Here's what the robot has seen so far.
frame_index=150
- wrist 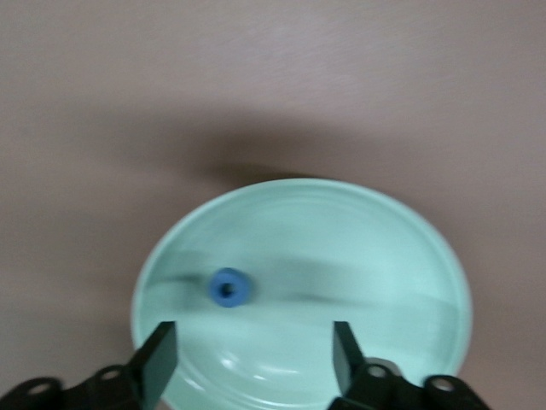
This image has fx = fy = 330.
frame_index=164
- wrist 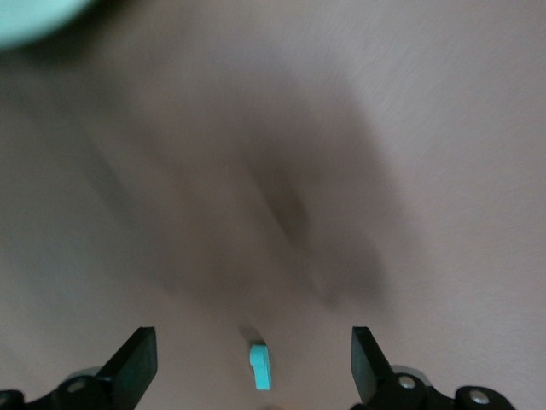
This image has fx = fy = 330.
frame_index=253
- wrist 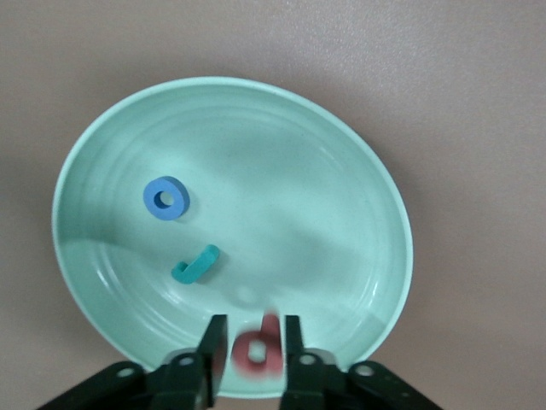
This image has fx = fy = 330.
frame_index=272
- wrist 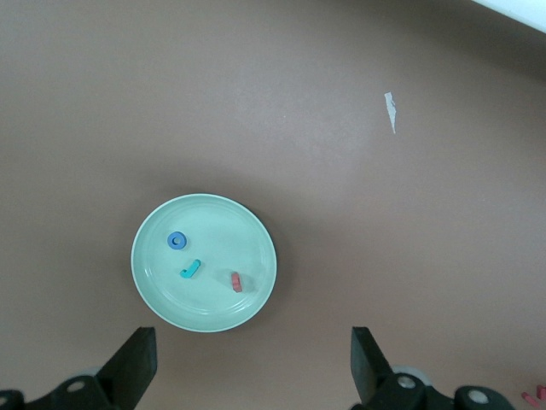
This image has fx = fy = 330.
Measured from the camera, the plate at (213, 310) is 481 millimeters away.
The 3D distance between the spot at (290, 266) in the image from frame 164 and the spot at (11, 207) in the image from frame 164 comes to 173 millimeters.
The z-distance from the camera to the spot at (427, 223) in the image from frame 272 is 470 millimeters.
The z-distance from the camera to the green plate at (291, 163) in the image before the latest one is 179 millimeters.
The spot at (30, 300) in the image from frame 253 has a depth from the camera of 240 millimeters.
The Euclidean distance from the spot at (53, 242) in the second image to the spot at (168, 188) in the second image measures 87 millimeters.
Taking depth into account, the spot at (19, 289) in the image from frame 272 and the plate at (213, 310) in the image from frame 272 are 288 millimeters apart.
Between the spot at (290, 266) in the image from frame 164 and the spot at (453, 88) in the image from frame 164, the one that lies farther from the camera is the spot at (290, 266) in the image from frame 164.
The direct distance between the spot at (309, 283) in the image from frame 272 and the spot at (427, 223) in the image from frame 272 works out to 190 millimeters.
